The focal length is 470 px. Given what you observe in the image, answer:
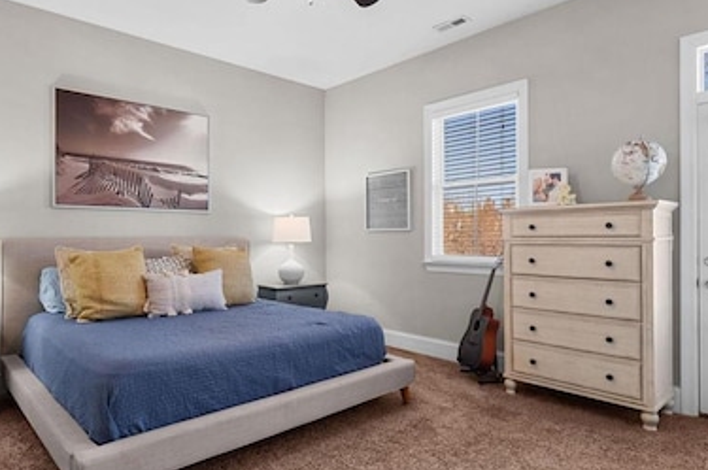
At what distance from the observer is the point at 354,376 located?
278 cm

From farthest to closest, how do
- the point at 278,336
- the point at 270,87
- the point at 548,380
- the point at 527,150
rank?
the point at 270,87, the point at 527,150, the point at 548,380, the point at 278,336

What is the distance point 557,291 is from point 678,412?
3.25ft

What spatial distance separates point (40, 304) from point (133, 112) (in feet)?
5.44

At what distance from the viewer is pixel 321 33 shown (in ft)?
12.8

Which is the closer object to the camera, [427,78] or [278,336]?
[278,336]

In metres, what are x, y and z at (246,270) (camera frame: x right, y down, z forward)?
(-0.87, 0.29, 3.76)

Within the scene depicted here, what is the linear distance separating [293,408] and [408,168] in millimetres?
2729

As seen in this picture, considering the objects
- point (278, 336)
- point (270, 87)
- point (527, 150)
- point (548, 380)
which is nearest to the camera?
point (278, 336)

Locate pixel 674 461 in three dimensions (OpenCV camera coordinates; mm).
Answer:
(1551, 1102, 2412)

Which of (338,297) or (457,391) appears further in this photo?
(338,297)

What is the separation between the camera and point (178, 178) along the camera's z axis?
4103 mm

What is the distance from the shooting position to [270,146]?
15.9 ft

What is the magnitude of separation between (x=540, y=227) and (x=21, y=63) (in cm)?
382

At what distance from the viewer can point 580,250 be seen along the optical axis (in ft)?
9.95

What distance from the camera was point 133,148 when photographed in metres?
3.82

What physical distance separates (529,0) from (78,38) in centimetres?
339

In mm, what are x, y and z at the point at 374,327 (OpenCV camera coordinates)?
(122, 588, 3040)

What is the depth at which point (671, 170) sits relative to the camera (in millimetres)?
3067

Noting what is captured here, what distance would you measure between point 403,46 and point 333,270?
2406mm

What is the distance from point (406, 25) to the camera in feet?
12.5

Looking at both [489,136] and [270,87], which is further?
[270,87]

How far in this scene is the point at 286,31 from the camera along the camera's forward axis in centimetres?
385
